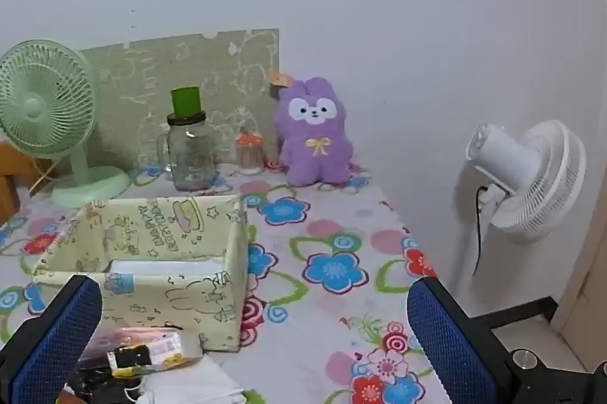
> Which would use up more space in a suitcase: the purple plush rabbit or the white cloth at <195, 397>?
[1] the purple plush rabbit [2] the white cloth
1
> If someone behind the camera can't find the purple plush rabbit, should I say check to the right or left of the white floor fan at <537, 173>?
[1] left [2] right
1
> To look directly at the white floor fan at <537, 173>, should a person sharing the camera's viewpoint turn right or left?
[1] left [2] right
2
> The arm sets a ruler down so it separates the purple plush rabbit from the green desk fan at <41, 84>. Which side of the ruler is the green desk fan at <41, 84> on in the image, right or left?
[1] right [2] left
2
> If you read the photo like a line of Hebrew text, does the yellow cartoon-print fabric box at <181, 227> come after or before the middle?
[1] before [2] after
2
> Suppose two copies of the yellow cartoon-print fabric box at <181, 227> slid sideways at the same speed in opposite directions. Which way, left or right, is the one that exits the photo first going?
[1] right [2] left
2
